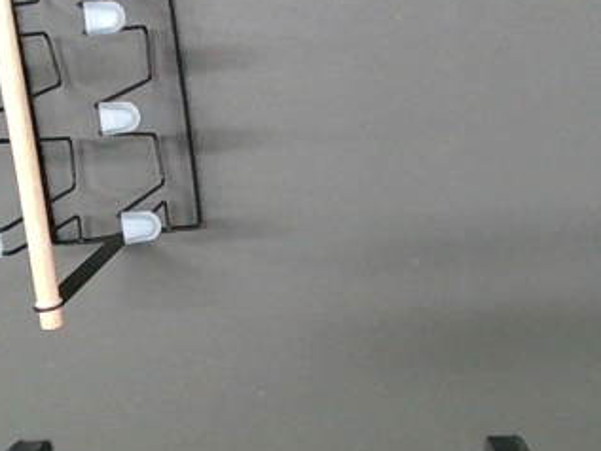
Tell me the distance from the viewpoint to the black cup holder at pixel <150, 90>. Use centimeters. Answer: 61.2 cm
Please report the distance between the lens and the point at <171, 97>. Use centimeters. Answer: 61.3 cm
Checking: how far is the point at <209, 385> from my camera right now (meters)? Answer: 0.678 m
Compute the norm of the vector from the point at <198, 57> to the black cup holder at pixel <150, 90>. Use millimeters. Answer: 48 mm
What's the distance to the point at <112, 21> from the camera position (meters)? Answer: 0.454 m
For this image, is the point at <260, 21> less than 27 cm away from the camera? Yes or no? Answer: no
